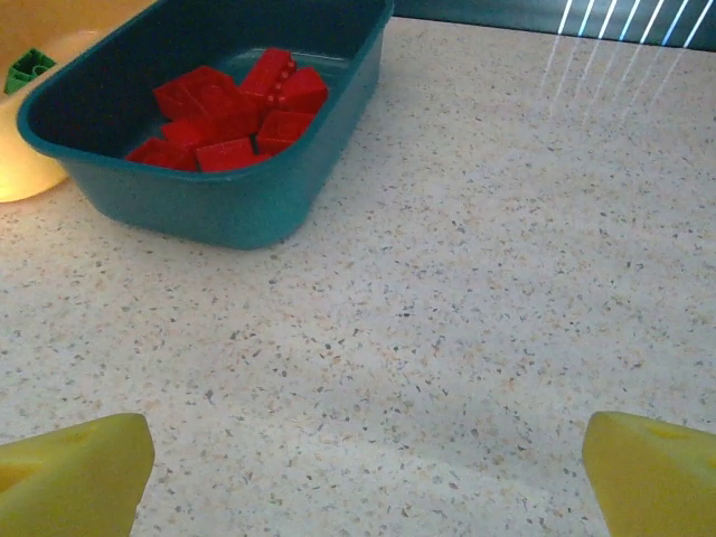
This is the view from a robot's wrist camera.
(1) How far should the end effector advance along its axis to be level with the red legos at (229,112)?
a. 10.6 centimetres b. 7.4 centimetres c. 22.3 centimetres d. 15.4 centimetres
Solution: c
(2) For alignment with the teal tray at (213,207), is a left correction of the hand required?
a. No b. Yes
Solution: b
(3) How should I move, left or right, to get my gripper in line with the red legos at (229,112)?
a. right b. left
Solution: b
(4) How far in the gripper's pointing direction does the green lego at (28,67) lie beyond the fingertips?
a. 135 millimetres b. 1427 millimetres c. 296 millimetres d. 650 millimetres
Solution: c
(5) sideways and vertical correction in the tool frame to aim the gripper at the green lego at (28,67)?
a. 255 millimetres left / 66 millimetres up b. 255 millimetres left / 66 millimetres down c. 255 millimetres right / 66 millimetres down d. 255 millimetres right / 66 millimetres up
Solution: a
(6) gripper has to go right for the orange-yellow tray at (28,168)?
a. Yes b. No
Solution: b
